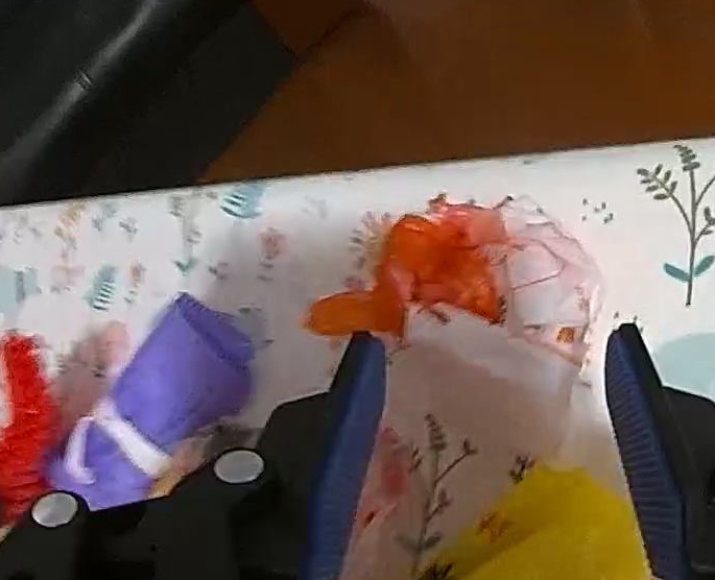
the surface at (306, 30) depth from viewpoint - 1026 mm
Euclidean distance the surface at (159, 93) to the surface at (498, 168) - 848 mm
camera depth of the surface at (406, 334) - 142 mm
